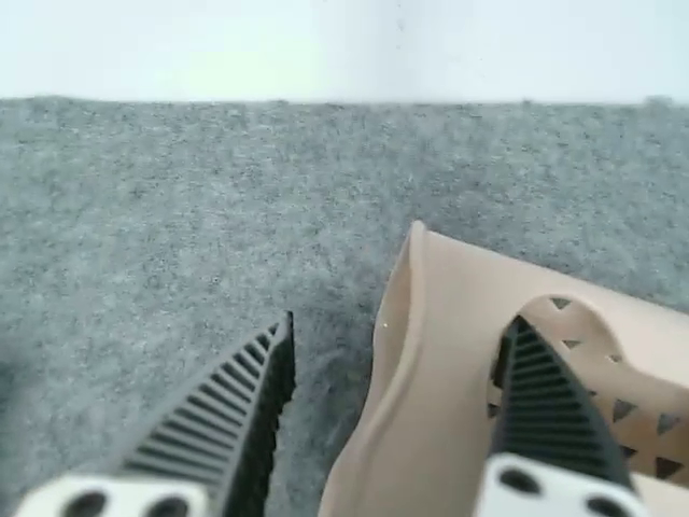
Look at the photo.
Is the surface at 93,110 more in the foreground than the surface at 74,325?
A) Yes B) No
B)
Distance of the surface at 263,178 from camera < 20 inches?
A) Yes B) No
A)
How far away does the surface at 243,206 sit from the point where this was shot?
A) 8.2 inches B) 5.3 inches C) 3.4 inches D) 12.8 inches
A)
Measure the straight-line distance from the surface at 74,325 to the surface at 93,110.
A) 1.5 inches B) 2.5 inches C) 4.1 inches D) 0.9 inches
C)
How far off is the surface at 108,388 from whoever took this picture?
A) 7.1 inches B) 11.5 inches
A)
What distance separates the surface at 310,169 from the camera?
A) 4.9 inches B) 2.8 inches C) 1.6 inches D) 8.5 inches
D)
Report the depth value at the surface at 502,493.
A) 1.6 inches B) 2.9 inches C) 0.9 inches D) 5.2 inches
B)
